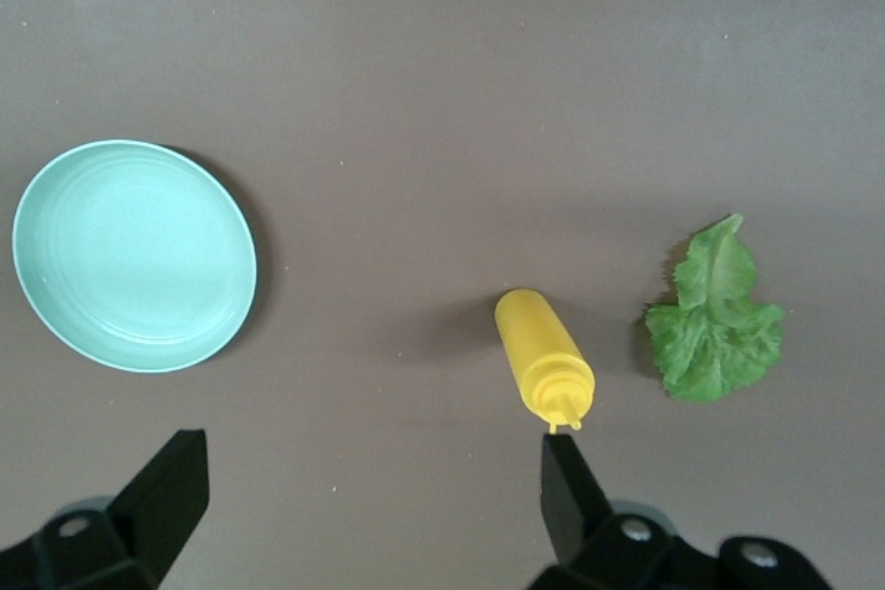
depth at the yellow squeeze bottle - 14 inches
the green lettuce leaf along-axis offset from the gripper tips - 13 inches
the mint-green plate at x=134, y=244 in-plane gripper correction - left by 9 inches, then up by 1 inch
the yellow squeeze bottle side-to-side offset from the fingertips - right by 4 inches
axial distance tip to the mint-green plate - 13 inches
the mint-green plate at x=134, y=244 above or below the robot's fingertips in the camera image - above
